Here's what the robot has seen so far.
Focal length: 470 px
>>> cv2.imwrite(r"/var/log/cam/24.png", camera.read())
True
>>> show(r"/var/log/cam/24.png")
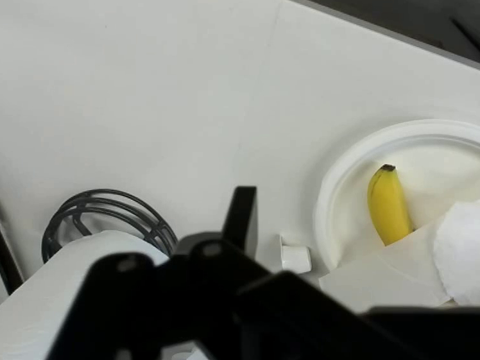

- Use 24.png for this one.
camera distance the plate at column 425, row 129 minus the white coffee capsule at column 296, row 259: -89mm
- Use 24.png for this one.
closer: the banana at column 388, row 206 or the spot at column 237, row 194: the spot at column 237, row 194
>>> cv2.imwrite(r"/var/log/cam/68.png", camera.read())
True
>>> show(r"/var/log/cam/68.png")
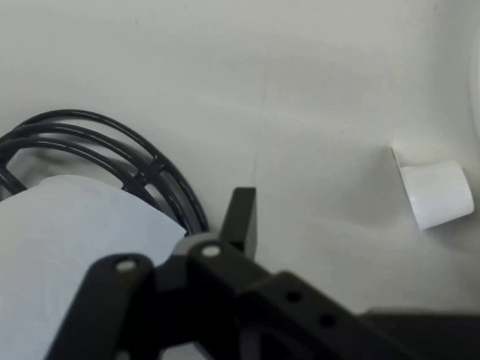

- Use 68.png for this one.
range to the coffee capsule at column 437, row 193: 212mm
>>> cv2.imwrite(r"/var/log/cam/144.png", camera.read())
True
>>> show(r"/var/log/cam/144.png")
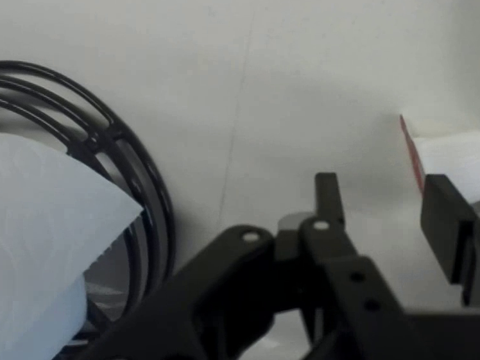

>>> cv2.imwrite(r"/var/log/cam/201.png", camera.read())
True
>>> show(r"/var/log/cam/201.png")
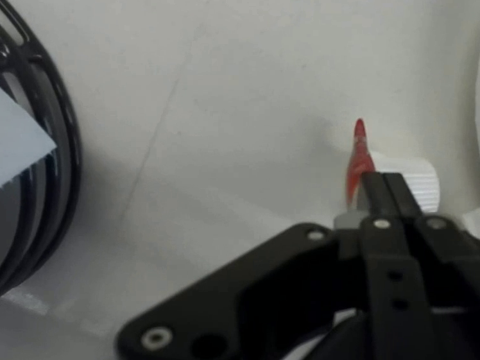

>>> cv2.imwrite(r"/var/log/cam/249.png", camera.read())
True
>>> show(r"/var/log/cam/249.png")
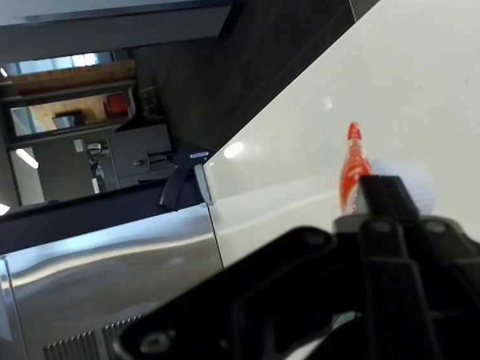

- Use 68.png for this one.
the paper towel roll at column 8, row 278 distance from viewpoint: 204mm
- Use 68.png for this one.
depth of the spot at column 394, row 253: 259mm
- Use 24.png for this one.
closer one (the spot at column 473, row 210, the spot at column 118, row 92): the spot at column 473, row 210
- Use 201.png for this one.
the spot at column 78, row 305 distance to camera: 251mm
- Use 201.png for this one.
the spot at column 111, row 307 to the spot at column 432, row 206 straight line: 164mm
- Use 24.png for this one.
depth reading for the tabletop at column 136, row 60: 477mm
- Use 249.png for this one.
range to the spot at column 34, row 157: 5416mm
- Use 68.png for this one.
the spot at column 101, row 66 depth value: 281mm
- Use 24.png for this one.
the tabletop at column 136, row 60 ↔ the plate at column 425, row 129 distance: 286mm
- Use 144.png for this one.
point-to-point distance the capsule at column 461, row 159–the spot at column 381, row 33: 60mm
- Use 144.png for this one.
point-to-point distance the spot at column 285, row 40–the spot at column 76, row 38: 104mm
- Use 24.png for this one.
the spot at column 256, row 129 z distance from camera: 470mm
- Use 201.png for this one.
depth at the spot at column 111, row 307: 247mm
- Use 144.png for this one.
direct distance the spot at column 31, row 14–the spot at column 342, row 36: 152mm
